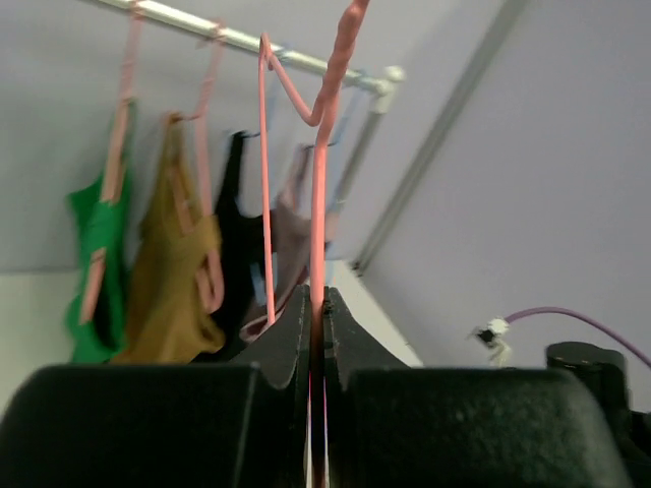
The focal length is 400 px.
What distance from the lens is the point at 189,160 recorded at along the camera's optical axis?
2.268 feet

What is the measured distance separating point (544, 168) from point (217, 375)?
34.19 inches

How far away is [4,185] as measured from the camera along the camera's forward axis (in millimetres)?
576

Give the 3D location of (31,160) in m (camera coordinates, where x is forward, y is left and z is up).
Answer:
(0.571, 0.431, 0.128)

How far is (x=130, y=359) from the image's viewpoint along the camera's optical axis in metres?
0.53

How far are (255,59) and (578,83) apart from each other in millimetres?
583

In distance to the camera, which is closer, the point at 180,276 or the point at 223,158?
the point at 180,276

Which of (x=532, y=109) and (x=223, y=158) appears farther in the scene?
(x=532, y=109)

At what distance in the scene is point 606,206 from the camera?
68.9cm

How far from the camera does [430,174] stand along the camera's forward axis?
98.5 cm

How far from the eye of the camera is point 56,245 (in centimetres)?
67.9

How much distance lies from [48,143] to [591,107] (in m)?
0.90

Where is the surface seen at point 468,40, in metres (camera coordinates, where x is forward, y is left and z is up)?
(0.827, -0.298, 0.437)

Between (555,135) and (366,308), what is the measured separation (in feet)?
1.83

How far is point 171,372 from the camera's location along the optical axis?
3.5 centimetres

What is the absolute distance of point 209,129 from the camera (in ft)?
2.21

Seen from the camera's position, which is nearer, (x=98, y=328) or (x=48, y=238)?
(x=98, y=328)
